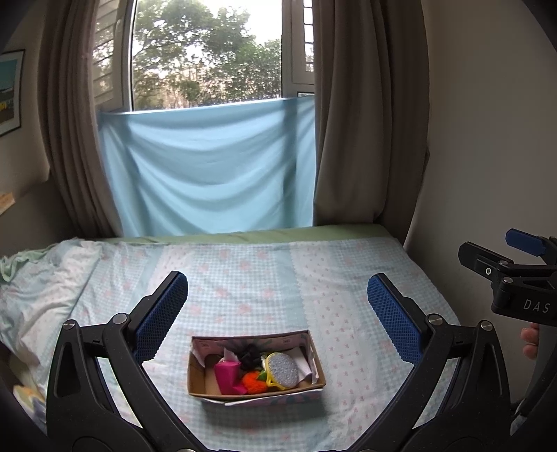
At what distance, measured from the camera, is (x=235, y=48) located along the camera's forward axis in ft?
2.723

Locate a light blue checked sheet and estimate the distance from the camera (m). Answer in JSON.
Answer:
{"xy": [278, 275], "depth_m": 0.795}

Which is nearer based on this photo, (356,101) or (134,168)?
(356,101)

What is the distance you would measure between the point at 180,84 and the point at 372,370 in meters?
1.423

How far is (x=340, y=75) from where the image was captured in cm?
71.6

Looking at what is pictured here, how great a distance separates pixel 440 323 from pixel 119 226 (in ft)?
4.599

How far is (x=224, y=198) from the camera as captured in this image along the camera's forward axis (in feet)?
3.842

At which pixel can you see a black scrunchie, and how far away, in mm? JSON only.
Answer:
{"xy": [250, 356], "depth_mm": 452}

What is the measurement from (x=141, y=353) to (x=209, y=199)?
1.158 m

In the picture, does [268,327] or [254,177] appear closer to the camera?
[268,327]

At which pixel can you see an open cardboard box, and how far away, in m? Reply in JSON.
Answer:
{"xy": [313, 351], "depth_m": 0.442}

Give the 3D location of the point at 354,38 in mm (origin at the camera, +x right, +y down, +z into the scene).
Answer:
(316, -730, 631)

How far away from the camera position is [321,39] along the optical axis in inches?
26.01

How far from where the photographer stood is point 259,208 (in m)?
1.236

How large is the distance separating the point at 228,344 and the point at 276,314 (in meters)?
0.206

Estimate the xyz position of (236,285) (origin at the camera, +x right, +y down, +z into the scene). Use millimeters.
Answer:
(-157, 265, 752)

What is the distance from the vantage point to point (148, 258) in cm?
84.2

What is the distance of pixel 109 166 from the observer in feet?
3.149

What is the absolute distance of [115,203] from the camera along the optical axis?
968mm

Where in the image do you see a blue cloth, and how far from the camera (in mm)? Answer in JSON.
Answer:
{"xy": [209, 170], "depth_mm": 1082}

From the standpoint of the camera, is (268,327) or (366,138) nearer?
(268,327)

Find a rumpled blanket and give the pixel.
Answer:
[38,289]

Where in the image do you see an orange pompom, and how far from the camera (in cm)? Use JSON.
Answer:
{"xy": [253, 380], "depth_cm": 40.9}
